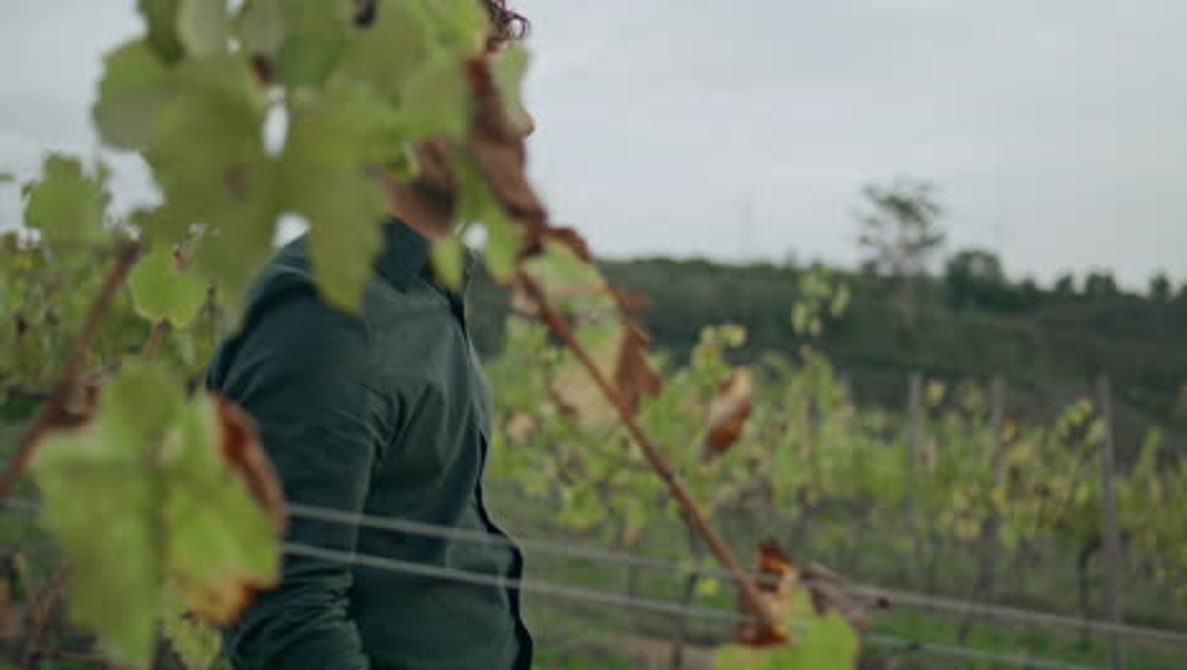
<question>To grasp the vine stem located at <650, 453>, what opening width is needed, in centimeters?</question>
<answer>0.9 cm</answer>
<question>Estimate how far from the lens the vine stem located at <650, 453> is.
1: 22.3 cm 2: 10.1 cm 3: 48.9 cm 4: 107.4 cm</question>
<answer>4</answer>
